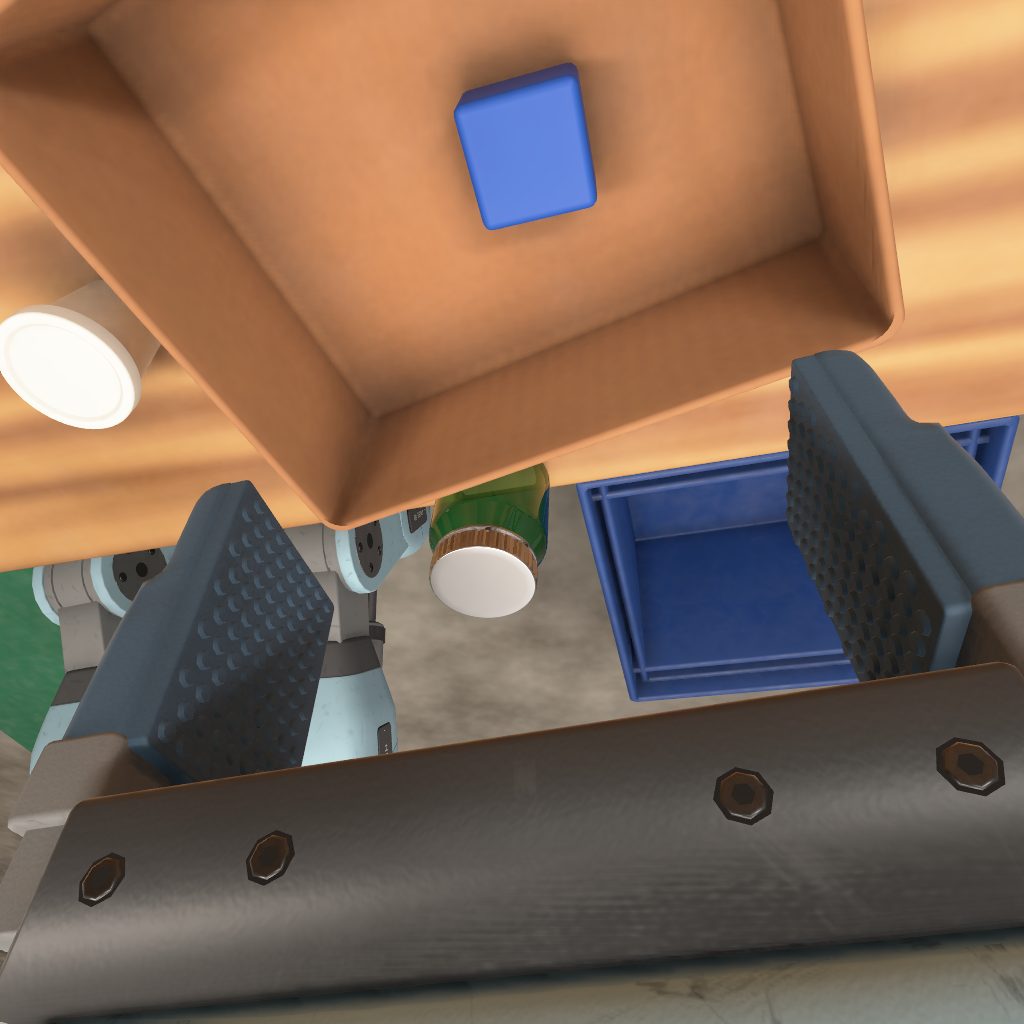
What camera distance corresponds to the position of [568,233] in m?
0.329

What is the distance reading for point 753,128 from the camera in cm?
29.5

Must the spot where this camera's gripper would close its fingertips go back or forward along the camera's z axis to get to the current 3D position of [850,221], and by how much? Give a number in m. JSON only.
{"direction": "forward", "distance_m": 0.130}

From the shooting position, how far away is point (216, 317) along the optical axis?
30.3 cm

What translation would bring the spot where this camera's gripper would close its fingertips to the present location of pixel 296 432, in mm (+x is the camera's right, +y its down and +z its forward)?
(-106, -36, 200)

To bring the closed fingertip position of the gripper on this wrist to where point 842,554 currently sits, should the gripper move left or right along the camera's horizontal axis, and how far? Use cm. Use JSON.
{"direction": "right", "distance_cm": 4.6}

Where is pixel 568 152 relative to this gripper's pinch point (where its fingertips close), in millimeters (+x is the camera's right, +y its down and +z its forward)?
(19, -141, 146)

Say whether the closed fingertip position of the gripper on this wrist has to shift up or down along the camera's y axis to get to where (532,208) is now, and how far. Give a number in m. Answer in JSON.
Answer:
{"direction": "up", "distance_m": 0.126}

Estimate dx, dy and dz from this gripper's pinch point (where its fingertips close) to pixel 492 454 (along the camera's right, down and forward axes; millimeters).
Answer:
(-12, -24, 186)

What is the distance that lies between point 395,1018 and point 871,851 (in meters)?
0.039

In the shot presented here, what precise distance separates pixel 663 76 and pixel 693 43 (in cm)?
1.5

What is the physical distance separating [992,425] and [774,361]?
2.498ft

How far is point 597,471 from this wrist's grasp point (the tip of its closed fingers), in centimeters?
30.4

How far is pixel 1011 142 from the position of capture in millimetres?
296

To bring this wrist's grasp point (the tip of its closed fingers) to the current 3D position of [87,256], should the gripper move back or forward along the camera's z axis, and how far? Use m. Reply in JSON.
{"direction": "forward", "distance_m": 0.120}

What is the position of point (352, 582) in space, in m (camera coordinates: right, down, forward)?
(-0.192, 0.085, 0.836)

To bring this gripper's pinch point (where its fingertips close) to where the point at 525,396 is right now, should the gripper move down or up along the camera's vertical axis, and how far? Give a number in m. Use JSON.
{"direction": "up", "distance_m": 0.054}

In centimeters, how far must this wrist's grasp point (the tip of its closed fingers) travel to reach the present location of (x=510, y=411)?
21.1

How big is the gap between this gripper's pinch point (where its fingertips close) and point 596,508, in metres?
0.931

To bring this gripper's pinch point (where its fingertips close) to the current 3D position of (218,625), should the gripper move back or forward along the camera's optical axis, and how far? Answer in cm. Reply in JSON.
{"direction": "back", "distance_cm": 2.3}
